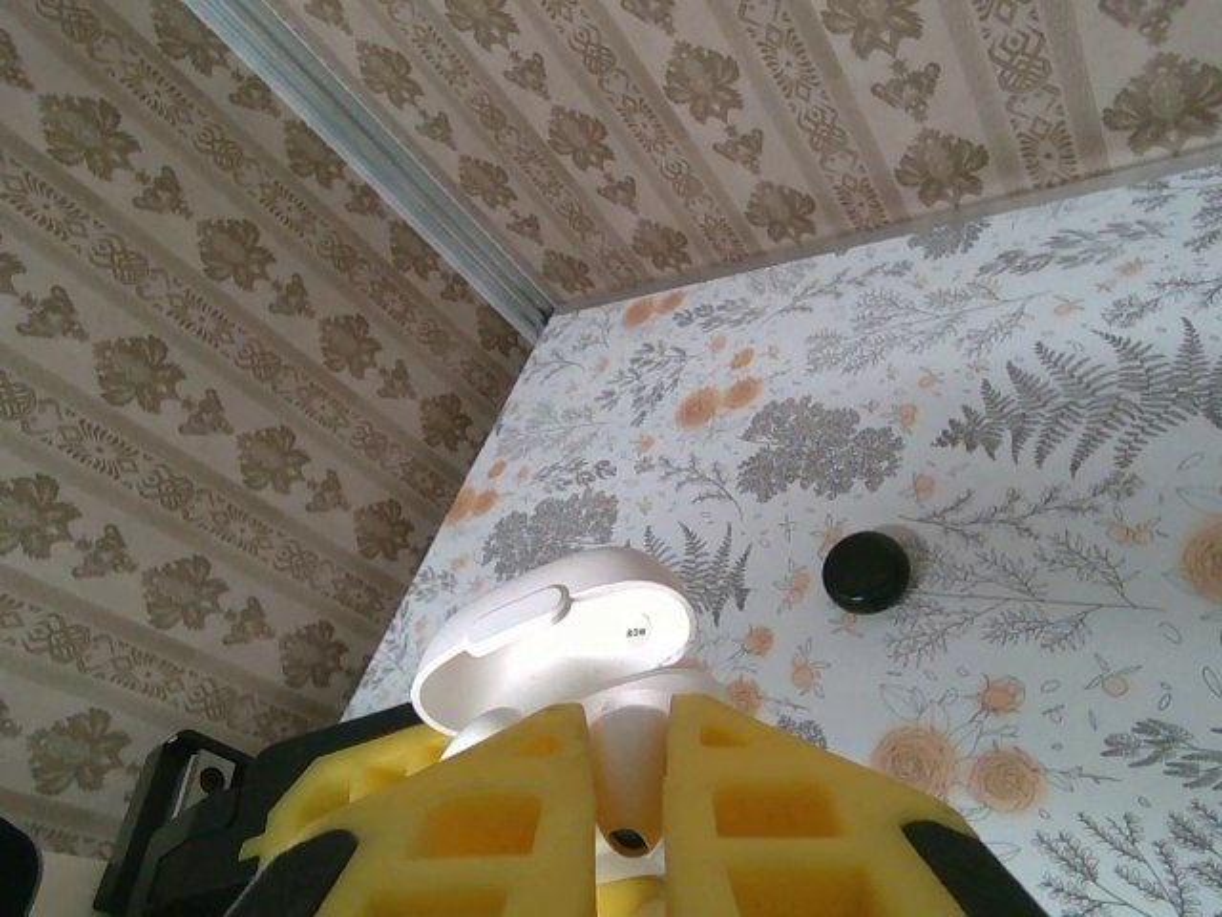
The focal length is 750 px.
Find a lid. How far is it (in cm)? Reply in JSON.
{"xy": [596, 619], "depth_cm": 10.9}
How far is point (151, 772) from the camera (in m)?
0.15
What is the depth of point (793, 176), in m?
0.63
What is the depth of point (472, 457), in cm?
87.6
